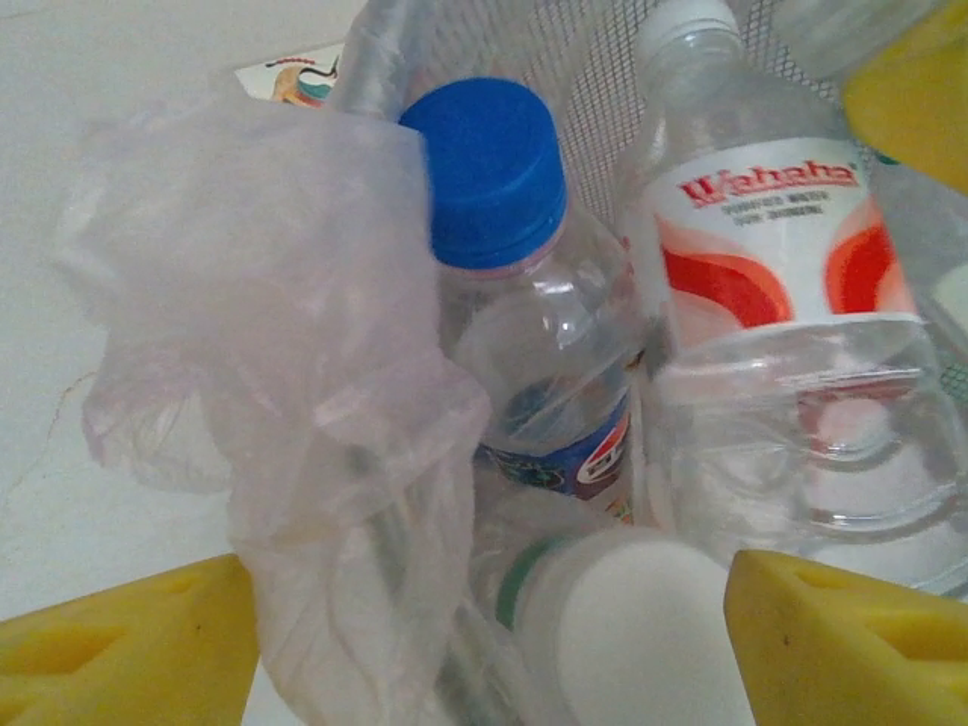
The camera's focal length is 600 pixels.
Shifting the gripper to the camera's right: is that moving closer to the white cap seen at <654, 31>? yes
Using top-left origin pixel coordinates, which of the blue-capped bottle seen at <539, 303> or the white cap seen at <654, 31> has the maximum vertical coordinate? the blue-capped bottle
